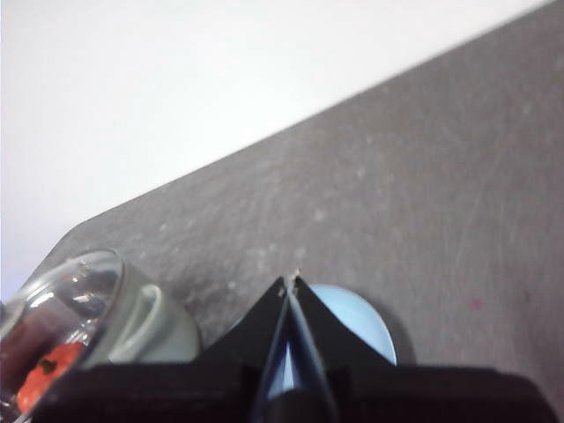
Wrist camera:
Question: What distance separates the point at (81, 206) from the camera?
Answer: 103.3 cm

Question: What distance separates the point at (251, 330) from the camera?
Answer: 9.1 cm

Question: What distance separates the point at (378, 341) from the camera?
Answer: 33.3 cm

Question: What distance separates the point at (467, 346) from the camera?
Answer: 30.3 cm

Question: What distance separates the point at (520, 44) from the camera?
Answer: 58.8 cm

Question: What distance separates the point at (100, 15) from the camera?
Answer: 72.5 cm

